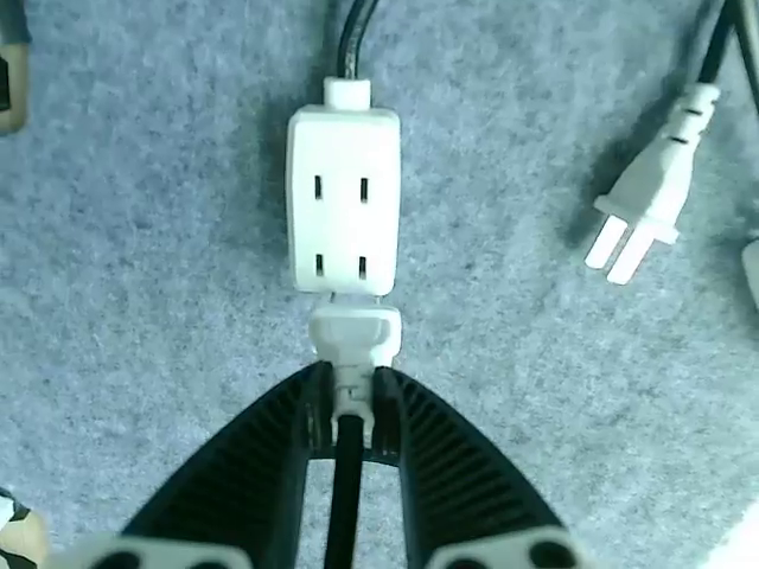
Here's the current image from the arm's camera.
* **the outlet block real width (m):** 0.030
